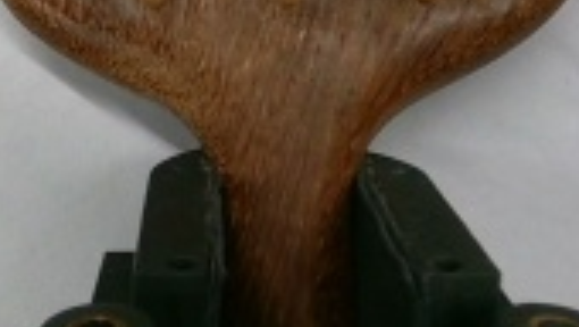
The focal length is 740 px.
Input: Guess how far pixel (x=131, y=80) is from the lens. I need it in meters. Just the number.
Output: 0.087
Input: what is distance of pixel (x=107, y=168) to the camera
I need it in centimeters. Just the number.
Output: 11.0
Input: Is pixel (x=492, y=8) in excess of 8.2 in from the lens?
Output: Nope
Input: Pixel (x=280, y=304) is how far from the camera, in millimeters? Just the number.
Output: 86
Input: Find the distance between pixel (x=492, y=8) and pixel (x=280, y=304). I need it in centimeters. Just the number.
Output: 4.3
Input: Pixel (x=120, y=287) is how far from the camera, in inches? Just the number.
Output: 3.1
